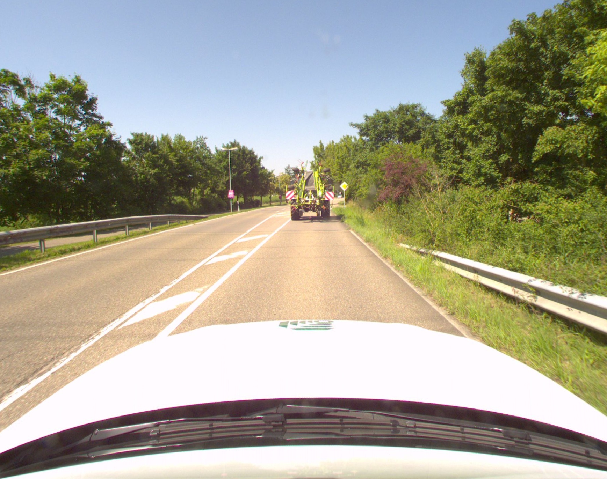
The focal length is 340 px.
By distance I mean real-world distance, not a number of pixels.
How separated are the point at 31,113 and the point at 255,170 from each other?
40.6 metres

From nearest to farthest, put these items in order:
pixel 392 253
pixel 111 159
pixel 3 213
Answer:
1. pixel 392 253
2. pixel 3 213
3. pixel 111 159

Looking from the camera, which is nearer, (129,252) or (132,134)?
(129,252)

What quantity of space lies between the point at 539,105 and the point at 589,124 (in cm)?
172

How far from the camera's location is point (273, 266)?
7297 millimetres

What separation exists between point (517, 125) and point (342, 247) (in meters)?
6.43

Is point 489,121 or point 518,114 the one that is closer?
point 518,114

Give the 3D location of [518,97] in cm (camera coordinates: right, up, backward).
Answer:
(619, 401, -930)

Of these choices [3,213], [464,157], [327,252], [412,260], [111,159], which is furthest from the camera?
[111,159]

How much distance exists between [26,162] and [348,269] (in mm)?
16787

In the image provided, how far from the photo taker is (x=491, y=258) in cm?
473

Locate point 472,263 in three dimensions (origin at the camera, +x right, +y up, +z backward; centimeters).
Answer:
(249, -34, -512)

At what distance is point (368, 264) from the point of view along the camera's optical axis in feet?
23.5

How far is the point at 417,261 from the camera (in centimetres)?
636

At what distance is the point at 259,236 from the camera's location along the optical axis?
1244cm

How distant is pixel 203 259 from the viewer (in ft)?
27.1

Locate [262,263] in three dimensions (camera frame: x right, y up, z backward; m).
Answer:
(-0.91, -0.49, -7.64)

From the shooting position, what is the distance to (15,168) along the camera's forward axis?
14899 mm

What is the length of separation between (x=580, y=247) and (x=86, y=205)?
92.2ft

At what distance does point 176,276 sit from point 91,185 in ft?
58.3

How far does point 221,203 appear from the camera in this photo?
44799 mm

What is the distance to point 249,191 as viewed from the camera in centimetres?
6320
